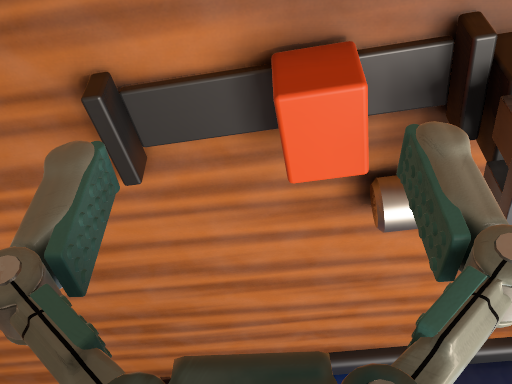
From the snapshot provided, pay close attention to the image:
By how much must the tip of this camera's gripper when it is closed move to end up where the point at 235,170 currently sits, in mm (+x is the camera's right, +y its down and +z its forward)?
(-18, -10, 324)

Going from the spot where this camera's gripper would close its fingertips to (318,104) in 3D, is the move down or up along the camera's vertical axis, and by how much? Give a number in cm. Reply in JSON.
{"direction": "up", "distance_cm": 4.7}

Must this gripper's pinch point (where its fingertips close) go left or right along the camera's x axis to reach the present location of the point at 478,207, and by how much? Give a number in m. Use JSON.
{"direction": "right", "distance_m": 0.043}

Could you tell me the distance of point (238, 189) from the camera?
462mm

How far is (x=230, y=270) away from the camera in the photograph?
554mm

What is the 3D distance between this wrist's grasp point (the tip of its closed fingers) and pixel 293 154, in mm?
226

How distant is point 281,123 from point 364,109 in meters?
0.06

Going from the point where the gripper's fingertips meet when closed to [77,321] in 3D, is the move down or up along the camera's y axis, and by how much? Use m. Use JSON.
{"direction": "down", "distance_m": 0.031}

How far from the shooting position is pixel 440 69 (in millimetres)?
360

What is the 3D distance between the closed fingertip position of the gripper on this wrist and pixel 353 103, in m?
0.21

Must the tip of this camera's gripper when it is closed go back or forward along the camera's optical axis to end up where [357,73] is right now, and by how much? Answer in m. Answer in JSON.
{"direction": "forward", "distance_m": 0.193}

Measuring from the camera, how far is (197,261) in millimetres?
542

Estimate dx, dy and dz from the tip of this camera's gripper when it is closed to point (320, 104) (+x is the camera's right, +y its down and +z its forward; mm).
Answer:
(42, -47, 194)

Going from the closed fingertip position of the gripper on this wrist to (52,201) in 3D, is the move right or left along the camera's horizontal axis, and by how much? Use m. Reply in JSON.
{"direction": "left", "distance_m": 0.042}

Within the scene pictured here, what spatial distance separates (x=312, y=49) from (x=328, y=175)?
90mm

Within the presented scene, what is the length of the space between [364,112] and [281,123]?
5.4 cm

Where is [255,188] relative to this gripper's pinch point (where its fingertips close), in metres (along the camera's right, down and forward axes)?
(0.000, 0.006, 0.341)

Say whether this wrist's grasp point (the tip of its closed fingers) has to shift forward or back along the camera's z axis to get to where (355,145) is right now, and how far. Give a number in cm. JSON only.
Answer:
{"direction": "forward", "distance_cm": 21.8}

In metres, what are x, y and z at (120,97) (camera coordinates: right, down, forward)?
(-0.106, -0.074, 0.383)

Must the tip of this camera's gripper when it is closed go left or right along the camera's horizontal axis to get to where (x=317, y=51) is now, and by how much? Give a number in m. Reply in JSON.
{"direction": "right", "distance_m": 0.043}
